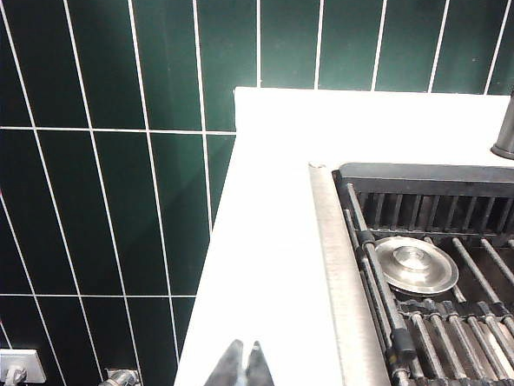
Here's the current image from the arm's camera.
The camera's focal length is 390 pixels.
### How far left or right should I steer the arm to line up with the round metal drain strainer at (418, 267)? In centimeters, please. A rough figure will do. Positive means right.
13

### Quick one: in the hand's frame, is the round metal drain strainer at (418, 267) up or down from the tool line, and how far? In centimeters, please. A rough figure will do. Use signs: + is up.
-16

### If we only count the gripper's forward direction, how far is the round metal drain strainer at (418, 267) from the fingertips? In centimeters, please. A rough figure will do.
23

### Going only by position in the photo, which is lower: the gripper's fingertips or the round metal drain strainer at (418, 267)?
the gripper's fingertips

